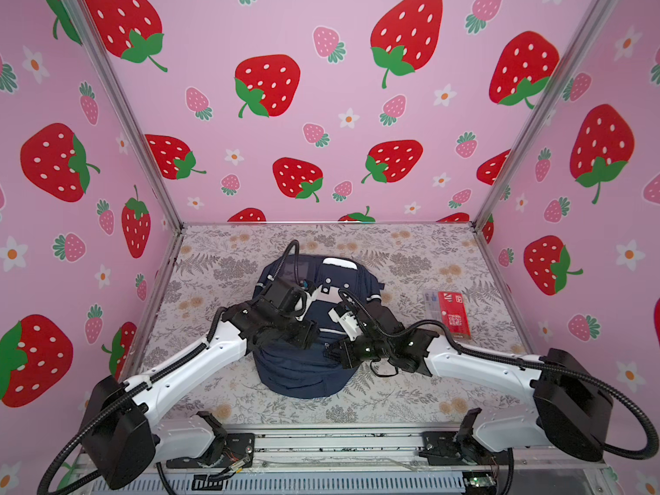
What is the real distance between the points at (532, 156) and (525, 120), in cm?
11.1
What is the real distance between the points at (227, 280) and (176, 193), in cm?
38.1
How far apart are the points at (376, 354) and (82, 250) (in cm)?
73.4
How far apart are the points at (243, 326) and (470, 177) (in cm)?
98.8
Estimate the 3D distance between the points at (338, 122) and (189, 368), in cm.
81.0
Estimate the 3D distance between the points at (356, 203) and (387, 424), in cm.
74.5
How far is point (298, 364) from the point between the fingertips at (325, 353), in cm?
7.2
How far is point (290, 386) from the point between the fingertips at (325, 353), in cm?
12.2
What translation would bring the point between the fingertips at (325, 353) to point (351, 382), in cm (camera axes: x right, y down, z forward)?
7.4, 9.9, 5.7
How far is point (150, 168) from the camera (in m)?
1.043
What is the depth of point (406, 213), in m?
1.253
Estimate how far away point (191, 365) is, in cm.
47.3
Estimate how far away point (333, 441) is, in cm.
78.0
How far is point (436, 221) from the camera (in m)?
1.279
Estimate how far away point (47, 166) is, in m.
0.680
